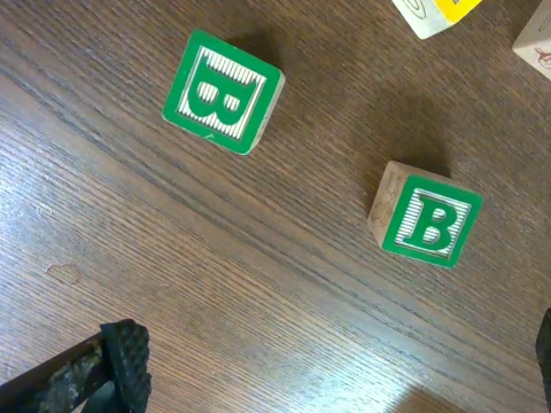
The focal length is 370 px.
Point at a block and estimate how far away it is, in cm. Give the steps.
Position in the image: (227, 85)
Edge pixels: (177, 73), (270, 114)
Size in the image = sqrt((270 - 177)^2 + (114 - 73)^2) = 102 px
Actual size ≈ 3.2 cm
Distance from the camera = focal length * actual size / size in the image = 370 * 3.2 / 102 = 11.6 cm
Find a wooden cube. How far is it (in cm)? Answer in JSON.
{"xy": [431, 16], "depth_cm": 12.7}
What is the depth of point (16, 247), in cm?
15.8
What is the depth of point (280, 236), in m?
0.17
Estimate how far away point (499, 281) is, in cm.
17.9
